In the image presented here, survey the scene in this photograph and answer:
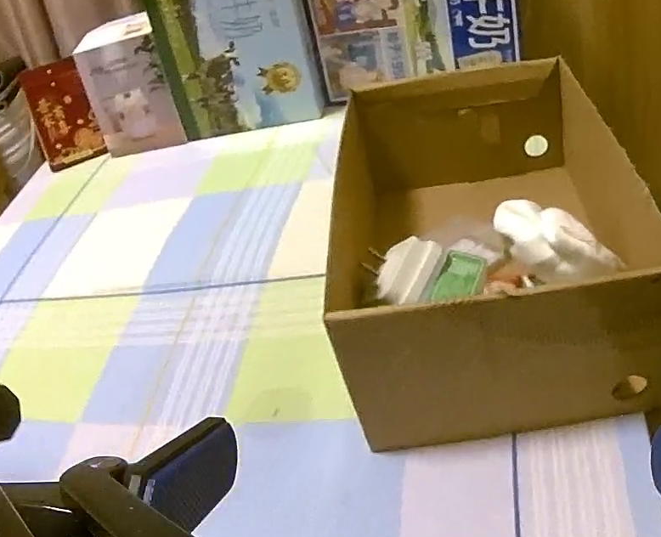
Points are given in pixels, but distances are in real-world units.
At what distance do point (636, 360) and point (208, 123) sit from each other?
688 millimetres

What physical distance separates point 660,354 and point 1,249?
2.667 ft

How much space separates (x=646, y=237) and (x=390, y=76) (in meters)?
0.530

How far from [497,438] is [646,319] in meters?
0.135

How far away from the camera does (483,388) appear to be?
1.252ft

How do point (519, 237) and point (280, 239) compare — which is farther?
point (280, 239)

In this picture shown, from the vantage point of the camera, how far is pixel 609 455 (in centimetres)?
37.6

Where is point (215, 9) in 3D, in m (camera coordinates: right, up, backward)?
(-0.158, 0.330, -0.772)

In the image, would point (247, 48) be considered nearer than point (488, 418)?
No

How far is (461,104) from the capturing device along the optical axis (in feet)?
1.985

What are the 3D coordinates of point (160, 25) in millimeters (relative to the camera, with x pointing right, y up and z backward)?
(-236, 318, -790)

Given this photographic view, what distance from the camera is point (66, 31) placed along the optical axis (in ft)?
5.662

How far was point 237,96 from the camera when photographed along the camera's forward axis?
2.799 ft

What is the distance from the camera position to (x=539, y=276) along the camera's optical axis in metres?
0.460

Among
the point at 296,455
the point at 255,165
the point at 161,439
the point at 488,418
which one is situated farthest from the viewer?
the point at 255,165

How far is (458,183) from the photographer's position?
0.662m

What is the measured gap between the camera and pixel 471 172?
2.140 feet

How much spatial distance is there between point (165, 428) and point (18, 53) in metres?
1.738

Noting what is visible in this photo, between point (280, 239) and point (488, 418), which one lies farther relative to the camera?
point (280, 239)

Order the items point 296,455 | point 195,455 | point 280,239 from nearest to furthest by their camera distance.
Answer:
point 195,455 < point 296,455 < point 280,239

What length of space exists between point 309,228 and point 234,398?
0.744 ft

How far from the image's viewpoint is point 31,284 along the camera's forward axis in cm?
72.2

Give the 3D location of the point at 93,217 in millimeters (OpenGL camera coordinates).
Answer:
(-316, 67, -807)
